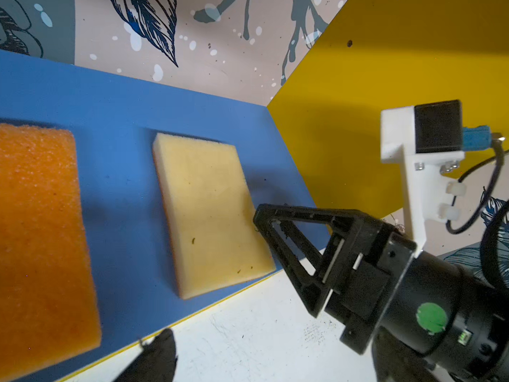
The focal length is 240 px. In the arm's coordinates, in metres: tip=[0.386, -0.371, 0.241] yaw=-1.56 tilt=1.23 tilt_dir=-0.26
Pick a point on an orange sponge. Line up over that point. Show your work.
Orange sponge: at (6, 233)
Where the gripper would land: (203, 360)
Gap right in the picture: about -0.104 m
Gap up in the picture: about 0.040 m
Picture right, in the arm's axes = (cos(yaw), sin(yaw)) = (cos(-1.56), sin(-1.56)) = (0.011, -1.000)
Picture up, in the arm's axes = (-sin(yaw), cos(yaw)) = (1.000, 0.011)
Move = gap right * picture right + gap up * picture up = -0.104 * (0.011, -1.000) + 0.040 * (1.000, 0.011) = (0.039, 0.104) m
Target = tip + move = (0.386, -0.371) + (0.039, 0.104) = (0.425, -0.267) m
Length of the move = sqrt(0.039^2 + 0.104^2) = 0.111 m
Lined up to begin with (within 0.02 m)? 0.111 >= 0.02, so no
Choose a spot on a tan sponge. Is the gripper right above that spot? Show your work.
Tan sponge: at (209, 214)
Where the gripper would land: (203, 360)
Gap right in the picture: about -0.012 m, after correcting for the viewing angle (in raw pixels, the point is right of the landing spot)
Gap up in the picture: about 0.087 m
Picture right, in the arm's axes = (cos(yaw), sin(yaw)) = (cos(-1.56), sin(-1.56)) = (0.011, -1.000)
Picture up, in the arm's axes = (-sin(yaw), cos(yaw)) = (1.000, 0.011)
Move = gap right * picture right + gap up * picture up = -0.012 * (0.011, -1.000) + 0.087 * (1.000, 0.011) = (0.087, 0.013) m
Target = tip + move = (0.386, -0.371) + (0.087, 0.013) = (0.473, -0.358) m
Length of the move = sqrt(0.087^2 + 0.013^2) = 0.088 m
Lined up (within 0.02 m)? 0.088 >= 0.02, so no
